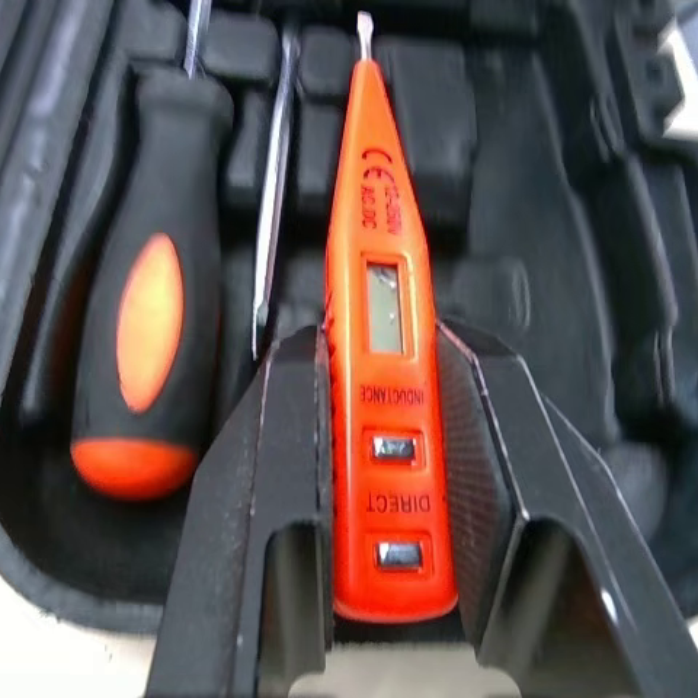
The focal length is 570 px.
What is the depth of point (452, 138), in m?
0.132
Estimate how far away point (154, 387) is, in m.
0.102
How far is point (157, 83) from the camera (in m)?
0.128
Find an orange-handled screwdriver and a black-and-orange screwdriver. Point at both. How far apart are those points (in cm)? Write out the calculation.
Orange-handled screwdriver: at (393, 546), depth: about 7.6 cm
Black-and-orange screwdriver: at (147, 364), depth: about 10.3 cm
Difference across the image: about 4.9 cm
Depth difference = 10.3 - 7.6 = 2.7 cm
Straight-line distance = sqrt(difference across the image^2 + depth difference^2) = sqrt(4.9^2 + 2.7^2) = 5.6 cm
